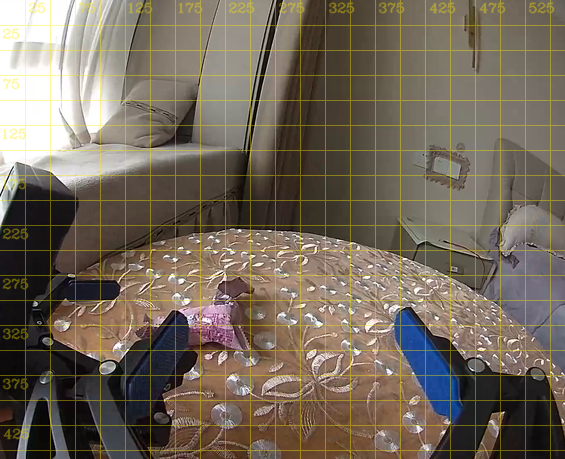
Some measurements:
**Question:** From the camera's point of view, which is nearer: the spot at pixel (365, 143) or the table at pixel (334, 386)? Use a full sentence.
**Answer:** The spot at pixel (365, 143) and the table at pixel (334, 386) differ in depth, and the closer of them is the table at pixel (334, 386).

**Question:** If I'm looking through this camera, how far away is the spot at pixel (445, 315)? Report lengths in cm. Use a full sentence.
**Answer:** Relative to the camera, the spot at pixel (445, 315) sits at a depth of 32.0 cm.

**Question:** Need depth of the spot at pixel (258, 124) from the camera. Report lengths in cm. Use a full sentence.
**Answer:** The spot at pixel (258, 124) appears at a camera distance of 81.4 cm.

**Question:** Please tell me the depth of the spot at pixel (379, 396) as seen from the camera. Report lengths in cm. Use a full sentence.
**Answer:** In this image, the depth of the spot at pixel (379, 396) is roughly 18.9 cm.

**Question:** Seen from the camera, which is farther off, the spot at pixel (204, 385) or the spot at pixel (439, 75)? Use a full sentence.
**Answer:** Checking the spot at pixel (204, 385) against the spot at pixel (439, 75), the farther from the camera turns out to be the spot at pixel (439, 75).

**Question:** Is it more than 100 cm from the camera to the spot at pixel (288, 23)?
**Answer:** No.

